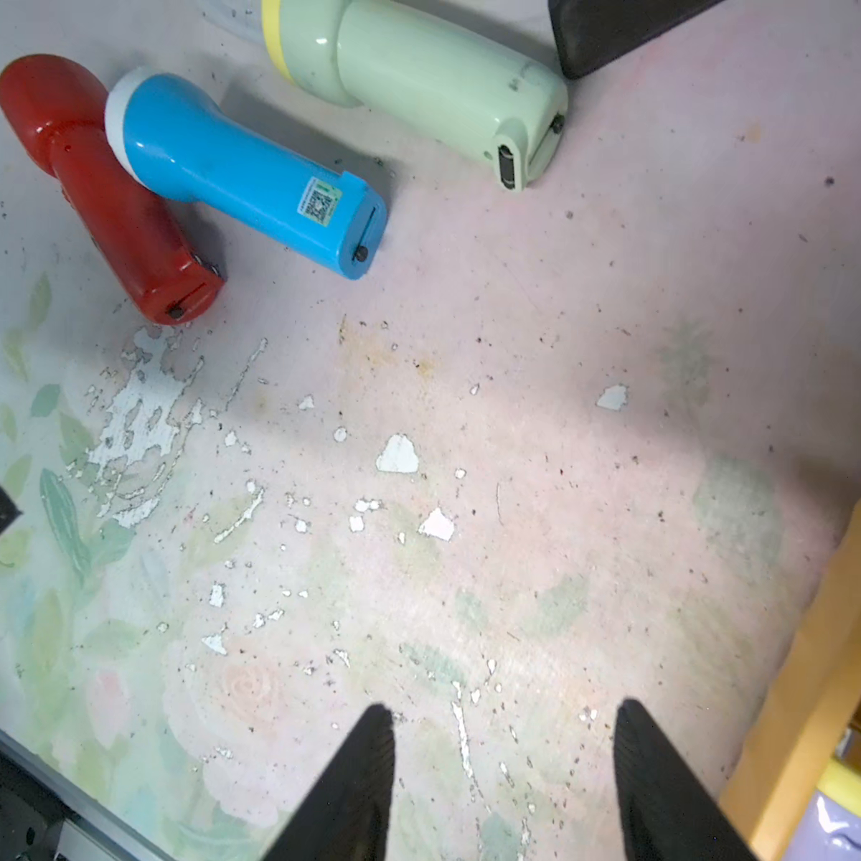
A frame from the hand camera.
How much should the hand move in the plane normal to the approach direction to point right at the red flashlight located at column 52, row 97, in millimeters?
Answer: 201 mm to the left, 121 mm up
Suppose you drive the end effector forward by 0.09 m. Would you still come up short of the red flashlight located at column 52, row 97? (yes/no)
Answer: yes
